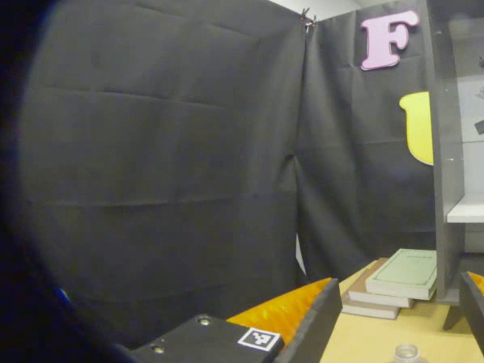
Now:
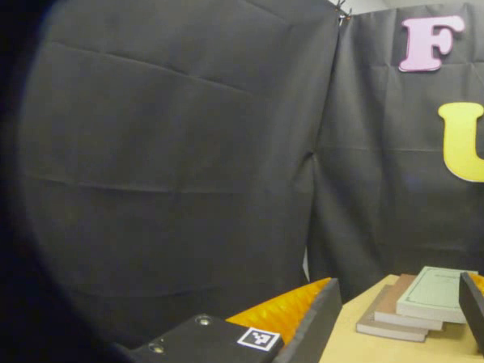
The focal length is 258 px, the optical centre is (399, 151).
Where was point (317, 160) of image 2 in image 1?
[298, 161]
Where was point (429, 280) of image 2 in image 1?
[400, 261]
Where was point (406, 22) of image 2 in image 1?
[365, 22]
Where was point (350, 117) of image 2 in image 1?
[322, 118]
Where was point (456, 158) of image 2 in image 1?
[418, 145]
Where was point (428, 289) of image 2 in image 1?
[398, 268]
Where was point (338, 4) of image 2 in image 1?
[303, 13]
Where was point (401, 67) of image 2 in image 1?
[363, 66]
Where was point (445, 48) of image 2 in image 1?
[402, 43]
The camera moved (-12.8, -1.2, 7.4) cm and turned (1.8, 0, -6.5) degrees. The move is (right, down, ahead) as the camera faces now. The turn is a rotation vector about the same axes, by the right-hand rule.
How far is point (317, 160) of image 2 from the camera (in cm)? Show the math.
Same point in image 1: (298, 161)
Lens distortion: too large to triangulate
Estimated depth ~ 108.9 cm
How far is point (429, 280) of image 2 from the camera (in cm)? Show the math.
Same point in image 1: (400, 261)
Lens distortion: too large to triangulate
Estimated depth ~ 62.4 cm
